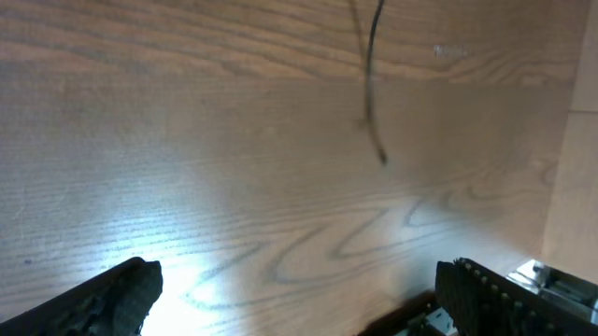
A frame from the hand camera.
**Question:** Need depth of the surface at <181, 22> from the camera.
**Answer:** 253 mm.

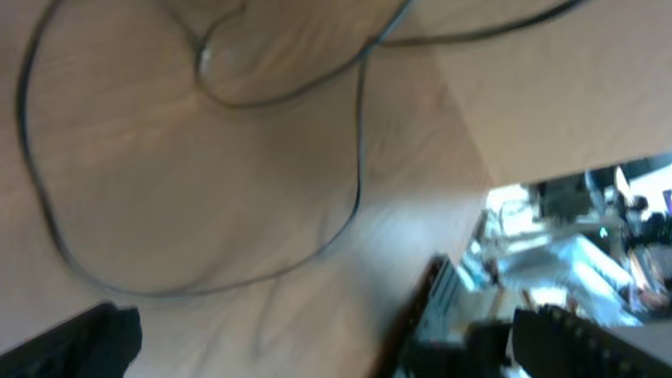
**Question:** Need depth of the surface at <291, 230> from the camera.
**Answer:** 474 mm.

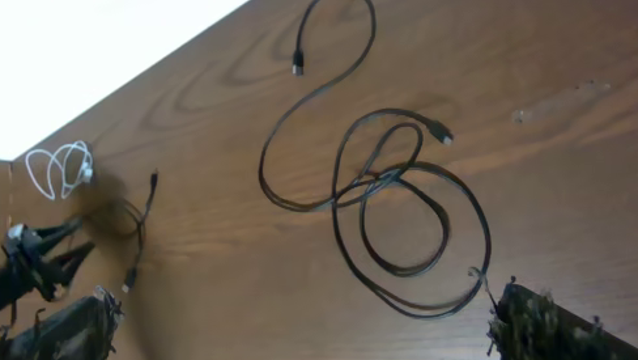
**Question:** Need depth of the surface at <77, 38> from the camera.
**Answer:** 628 mm.

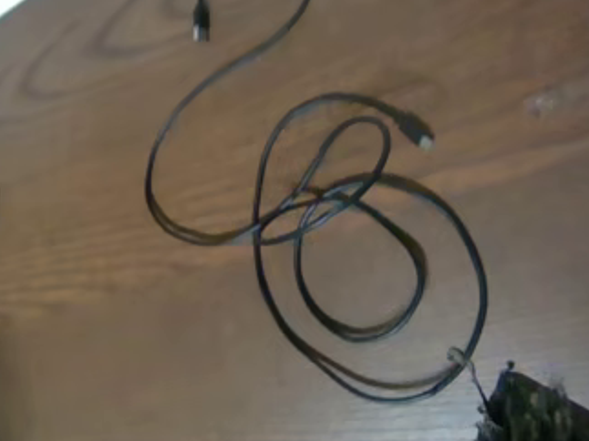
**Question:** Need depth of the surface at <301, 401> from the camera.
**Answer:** 469 mm.

